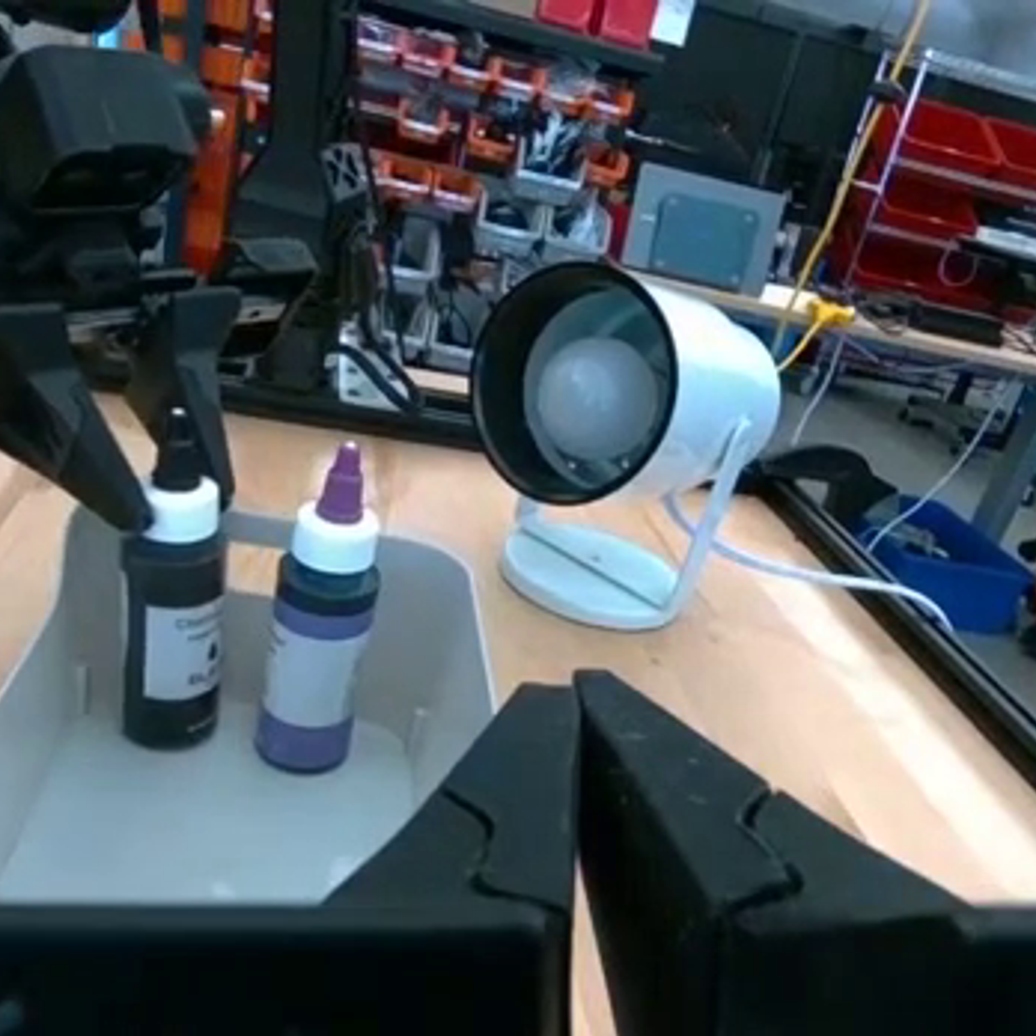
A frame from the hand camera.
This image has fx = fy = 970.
**Question:** Moving the lamp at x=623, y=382 only sideways to close the gap with the bottle at x=325, y=582, does it go left or right?
A. left
B. right
**Answer:** A. left

**Question:** If I drag the lamp straight toward the bottle at x=325, y=582, which way does it move in the image, right or left?
A. left
B. right
**Answer:** A. left

**Question:** With scissors working down from the picture's top, which of the lamp or the bottle at x=325, y=582 do they reach first?
A. the lamp
B. the bottle
**Answer:** A. the lamp

